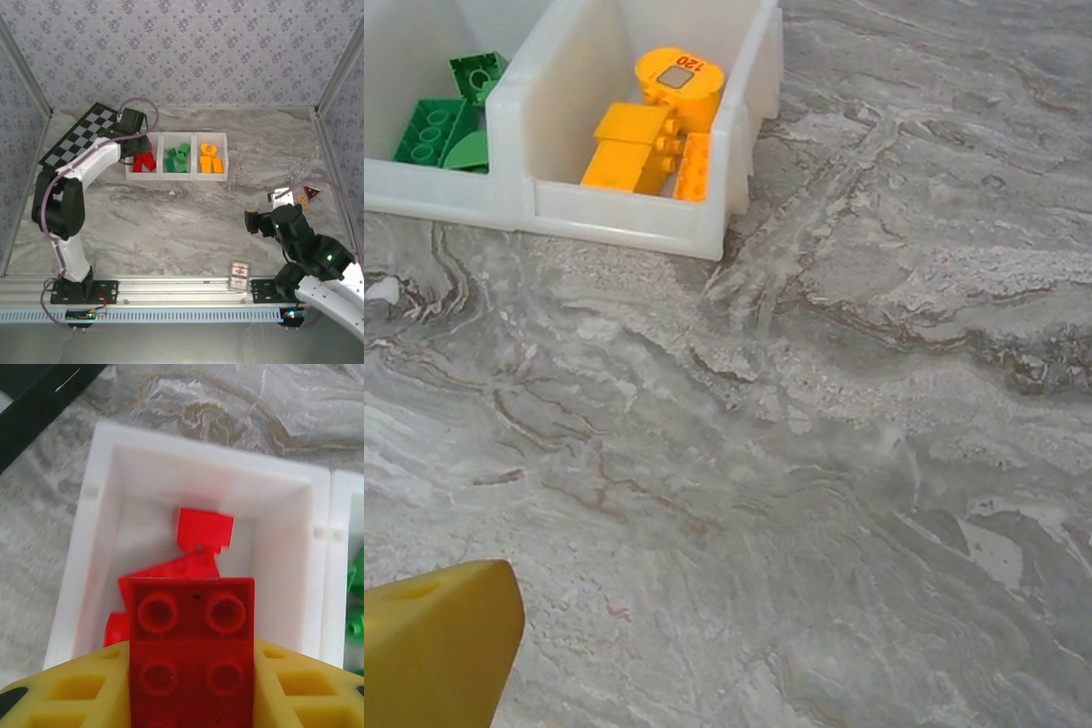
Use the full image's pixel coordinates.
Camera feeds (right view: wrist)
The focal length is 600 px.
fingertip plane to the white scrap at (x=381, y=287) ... 26 centimeters
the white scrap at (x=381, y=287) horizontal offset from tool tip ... left by 25 centimeters
